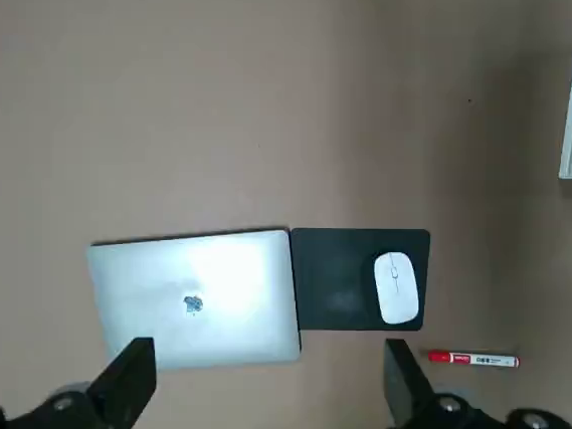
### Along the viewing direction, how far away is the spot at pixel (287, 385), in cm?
The camera is 63.2cm from the spot at pixel (287, 385).

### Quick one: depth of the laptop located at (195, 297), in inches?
Somewhere near 23.6in.

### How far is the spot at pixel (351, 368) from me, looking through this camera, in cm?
Somewhere near 62.3cm.

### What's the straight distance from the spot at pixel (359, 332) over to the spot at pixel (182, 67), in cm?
approx 47.2cm

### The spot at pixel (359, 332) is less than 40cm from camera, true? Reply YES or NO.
NO

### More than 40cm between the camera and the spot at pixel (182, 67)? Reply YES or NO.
YES

